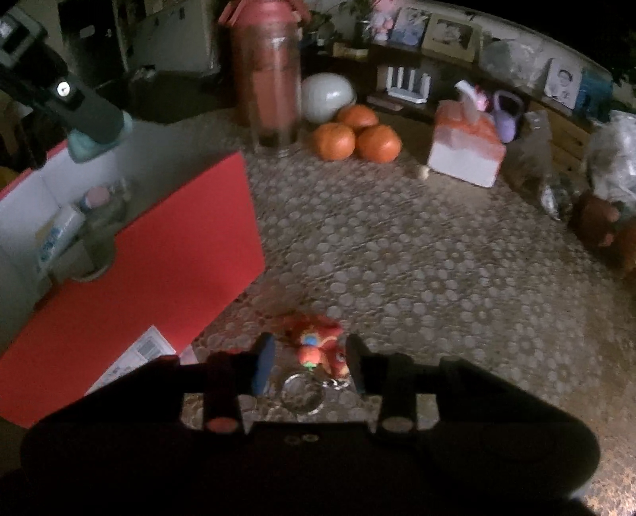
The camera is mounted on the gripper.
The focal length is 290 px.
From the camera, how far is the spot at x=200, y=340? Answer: Judging by eye, the spot at x=200, y=340 is 0.201 m from the camera.
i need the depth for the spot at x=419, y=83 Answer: The camera is separated from the spot at x=419, y=83 by 1.382 m.
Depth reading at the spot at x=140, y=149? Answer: The camera is separated from the spot at x=140, y=149 by 0.244 m.
